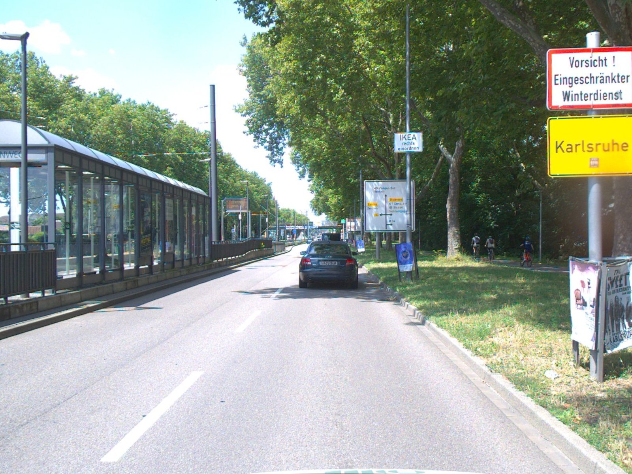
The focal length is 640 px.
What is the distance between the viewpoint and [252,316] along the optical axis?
13384mm

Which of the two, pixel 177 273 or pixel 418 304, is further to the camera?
pixel 177 273

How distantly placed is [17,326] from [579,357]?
8587 mm

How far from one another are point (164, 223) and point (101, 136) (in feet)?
170

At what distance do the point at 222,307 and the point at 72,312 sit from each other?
3393 mm

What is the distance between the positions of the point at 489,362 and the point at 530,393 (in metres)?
1.43

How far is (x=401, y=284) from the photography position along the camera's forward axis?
64.5 feet

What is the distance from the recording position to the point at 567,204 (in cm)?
4008

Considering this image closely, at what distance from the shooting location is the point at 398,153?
66.7ft

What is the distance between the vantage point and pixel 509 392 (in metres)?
6.42

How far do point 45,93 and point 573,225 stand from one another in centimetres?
4737

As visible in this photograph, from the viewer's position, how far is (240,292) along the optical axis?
19190mm

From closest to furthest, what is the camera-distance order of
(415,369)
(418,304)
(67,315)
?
1. (415,369)
2. (67,315)
3. (418,304)

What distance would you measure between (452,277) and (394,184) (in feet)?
64.8

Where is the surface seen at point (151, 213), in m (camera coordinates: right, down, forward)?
(-4.98, -0.70, 19.62)

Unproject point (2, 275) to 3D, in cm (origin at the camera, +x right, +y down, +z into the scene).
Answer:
(-513, 60, 1065)

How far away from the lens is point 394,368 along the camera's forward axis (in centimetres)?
784

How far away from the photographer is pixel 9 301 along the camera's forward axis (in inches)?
429

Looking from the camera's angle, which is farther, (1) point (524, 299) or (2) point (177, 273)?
(2) point (177, 273)

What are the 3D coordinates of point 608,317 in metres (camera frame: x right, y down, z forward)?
(5.11, 1.34, 10.94)

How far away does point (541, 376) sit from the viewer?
687cm

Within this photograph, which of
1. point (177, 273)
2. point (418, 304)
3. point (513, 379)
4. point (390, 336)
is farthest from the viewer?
point (177, 273)

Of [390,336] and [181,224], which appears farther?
[181,224]
